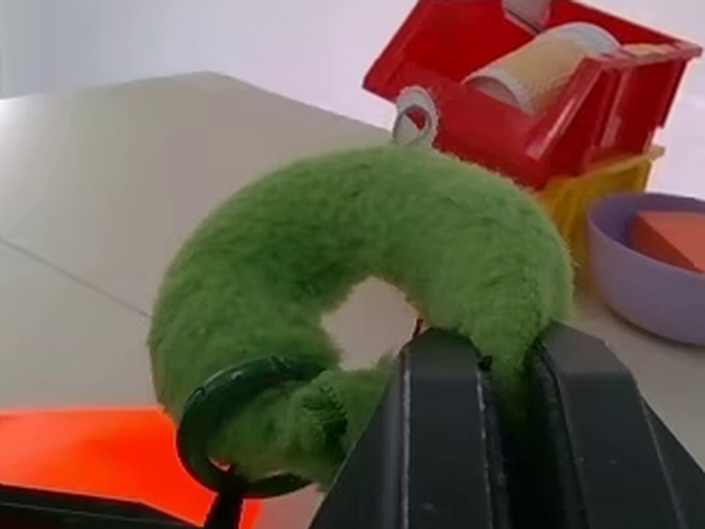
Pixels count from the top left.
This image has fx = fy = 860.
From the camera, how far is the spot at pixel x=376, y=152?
The spot at pixel x=376, y=152 sits about 4.6 inches away.
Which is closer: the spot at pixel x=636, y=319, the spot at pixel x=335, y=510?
The closer one is the spot at pixel x=335, y=510.
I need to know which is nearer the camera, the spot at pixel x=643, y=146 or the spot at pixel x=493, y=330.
It looks like the spot at pixel x=493, y=330 is nearer.
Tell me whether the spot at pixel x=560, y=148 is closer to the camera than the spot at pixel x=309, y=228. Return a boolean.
false
